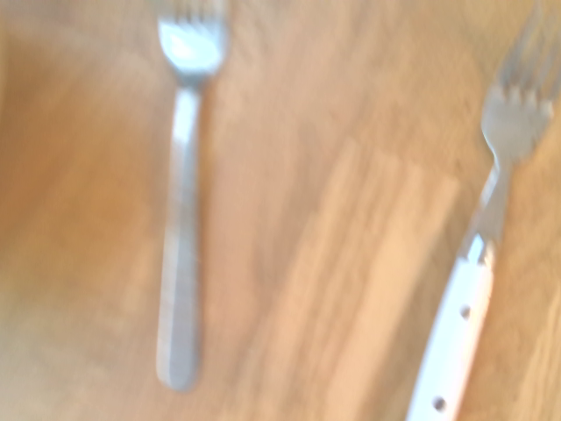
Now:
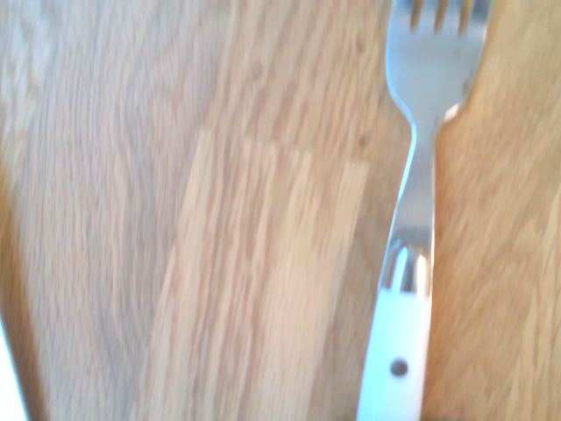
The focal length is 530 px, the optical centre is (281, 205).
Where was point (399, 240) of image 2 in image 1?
[476, 231]
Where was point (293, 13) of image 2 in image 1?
[424, 75]
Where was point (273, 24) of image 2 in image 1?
[409, 80]
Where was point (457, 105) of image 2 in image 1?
[527, 157]
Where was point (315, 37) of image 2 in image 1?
[436, 93]
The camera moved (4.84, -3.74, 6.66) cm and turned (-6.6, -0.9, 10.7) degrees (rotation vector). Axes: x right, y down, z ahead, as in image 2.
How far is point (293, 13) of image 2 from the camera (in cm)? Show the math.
In image 1: (424, 75)
Lens distortion: small
Without the rotation = (424, 75) rotated by (6.6, 0.9, -10.7) degrees = (405, -19)
Shift in x = 405 - 293 = 112 px
Pixels from centre = 405 - 281 = 124 px
Depth = (focal length * move right - pixels from centre * move ahead) / shift = (530 * 4.84 - 124 * 6.66) / 112 = (2565.2 - 825.84) / 112 = 1739.36 / 112 = 15.5 cm
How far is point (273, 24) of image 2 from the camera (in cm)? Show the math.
In image 1: (409, 80)
Lens distortion: small
Without the rotation = (409, 80) rotated by (6.6, 0.9, -10.7) degrees = (390, -10)
Shift in x = 390 - 273 = 117 px
Pixels from centre = 390 - 281 = 109 px
Depth = (focal length * move right - pixels from centre * move ahead) / shift = (530 * 4.84 - 109 * 6.66) / 117 = (2565.2 - 725.94) / 117 = 1839.26 / 117 = 15.7 cm
